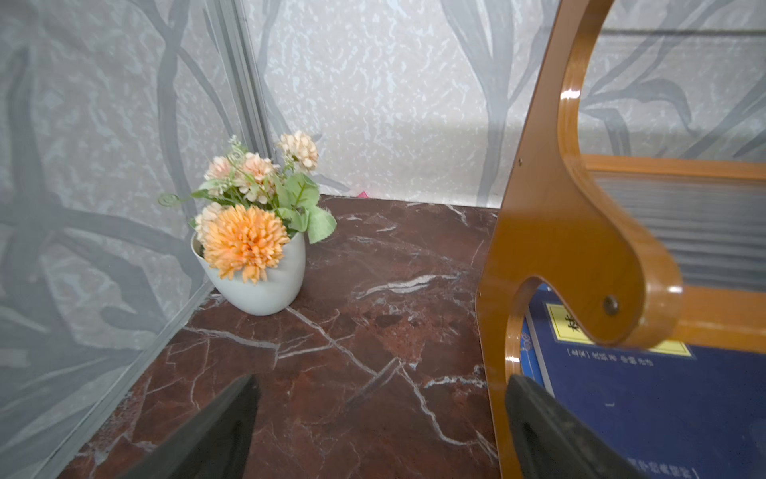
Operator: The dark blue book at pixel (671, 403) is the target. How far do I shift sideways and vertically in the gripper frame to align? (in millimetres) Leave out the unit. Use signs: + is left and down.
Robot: (-186, 78)
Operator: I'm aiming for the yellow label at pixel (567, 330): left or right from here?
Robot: right
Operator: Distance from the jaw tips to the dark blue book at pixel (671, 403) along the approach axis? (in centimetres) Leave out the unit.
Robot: 4.6
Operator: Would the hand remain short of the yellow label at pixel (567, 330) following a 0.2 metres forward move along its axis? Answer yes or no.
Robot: No
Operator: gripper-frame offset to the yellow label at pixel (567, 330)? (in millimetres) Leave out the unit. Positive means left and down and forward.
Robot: (-145, 66, 93)
